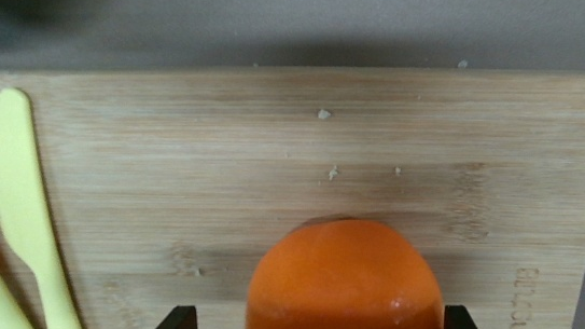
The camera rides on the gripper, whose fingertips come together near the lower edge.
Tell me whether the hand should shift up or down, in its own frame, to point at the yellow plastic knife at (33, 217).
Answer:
In the gripper's own frame, pointing straight at the yellow plastic knife at (33, 217) requires the gripper to move up.
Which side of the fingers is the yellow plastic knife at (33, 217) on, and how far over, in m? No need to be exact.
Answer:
Measured left/right from the fingertips, the yellow plastic knife at (33, 217) sits 0.12 metres left.
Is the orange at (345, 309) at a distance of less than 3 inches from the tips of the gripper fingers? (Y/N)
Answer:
Y
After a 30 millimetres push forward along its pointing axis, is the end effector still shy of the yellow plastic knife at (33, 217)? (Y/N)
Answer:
N
